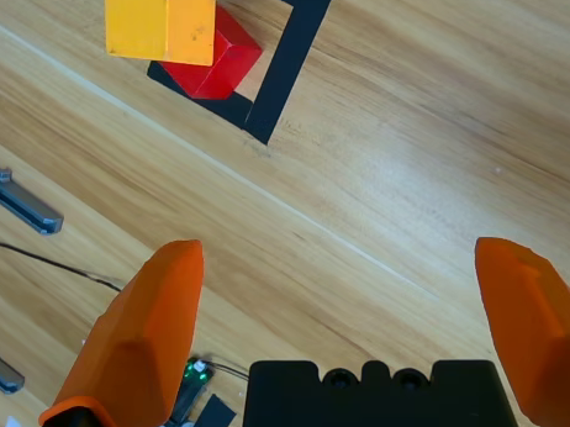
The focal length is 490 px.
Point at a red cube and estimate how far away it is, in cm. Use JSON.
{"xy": [216, 61], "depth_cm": 26.7}
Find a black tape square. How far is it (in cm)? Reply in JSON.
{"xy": [290, 36], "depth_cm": 29.0}
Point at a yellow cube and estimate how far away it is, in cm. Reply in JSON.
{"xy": [159, 15], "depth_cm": 22.8}
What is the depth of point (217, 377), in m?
0.38
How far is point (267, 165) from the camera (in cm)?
31.8
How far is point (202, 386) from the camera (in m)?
0.38
